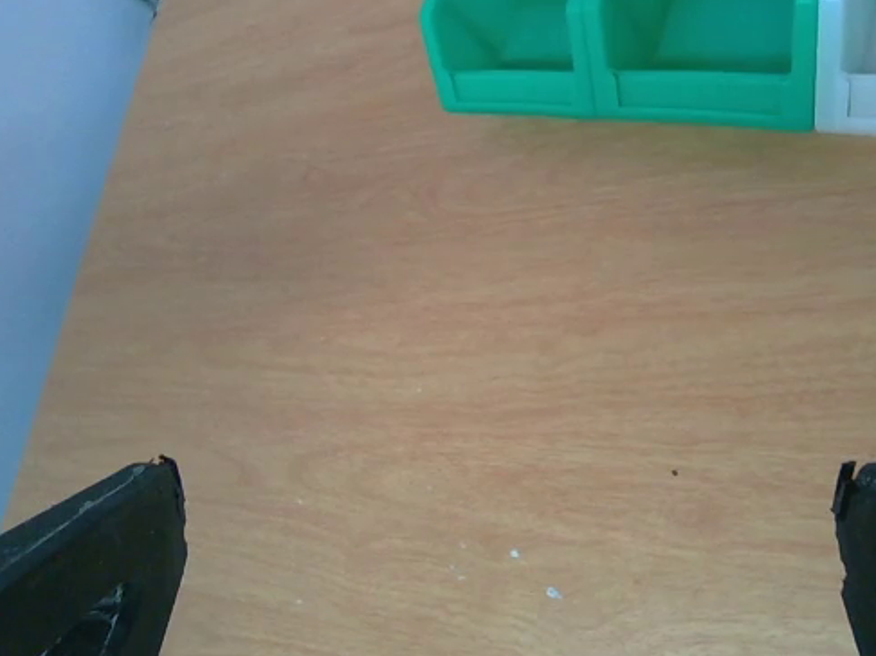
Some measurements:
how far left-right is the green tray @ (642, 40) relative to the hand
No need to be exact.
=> right: 8 cm
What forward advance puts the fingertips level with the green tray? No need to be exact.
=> 37 cm
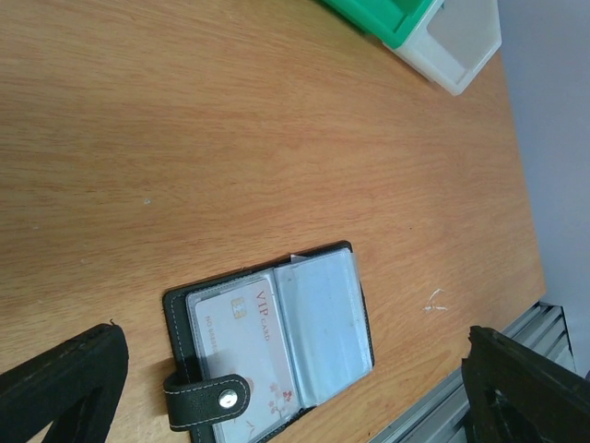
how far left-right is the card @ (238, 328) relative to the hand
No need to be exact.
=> left: 3 cm
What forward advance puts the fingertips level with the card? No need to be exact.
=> 9 cm
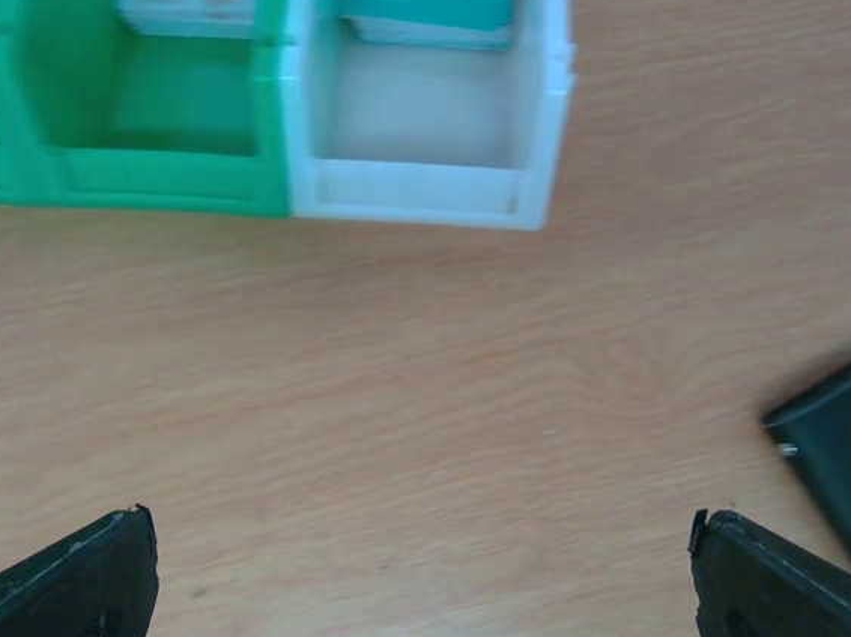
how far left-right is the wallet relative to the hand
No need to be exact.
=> right: 19 cm
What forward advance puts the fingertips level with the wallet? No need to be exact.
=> 16 cm
